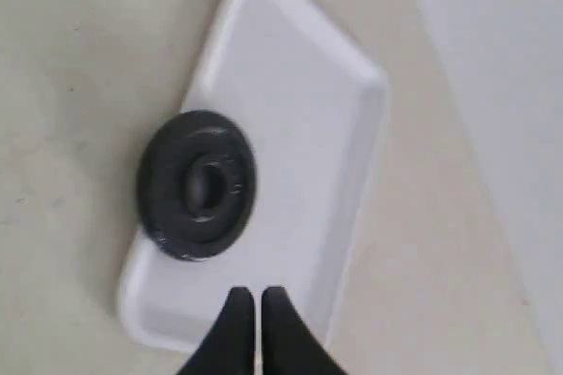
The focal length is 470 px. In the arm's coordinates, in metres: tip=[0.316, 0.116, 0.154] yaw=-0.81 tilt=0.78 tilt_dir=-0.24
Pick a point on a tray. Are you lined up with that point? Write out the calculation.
Tray: at (312, 110)
Where the gripper would land, going straight down: (45, 257)
Gap right in the image ≈ 0.205 m
Gap up in the image ≈ 0.110 m
Image right, in the arm's axes = (cos(yaw), sin(yaw)) = (cos(-0.81), sin(-0.81)) = (0.689, -0.724)
Image up, in the arm's axes = (-sin(yaw), cos(yaw)) = (0.724, 0.689)
Move = gap right × image right + gap up × image up = 0.205 × (0.689, -0.724) + 0.110 × (0.724, 0.689) = (0.221, -0.073) m
Goal = tip + move = (0.316, 0.116) + (0.221, -0.073) = (0.537, 0.043) m
Length of the move = √(0.221² + (-0.073)²) = 0.233 m
Lined up (within 0.02 m)? 0.233 ≥ 0.02, so no
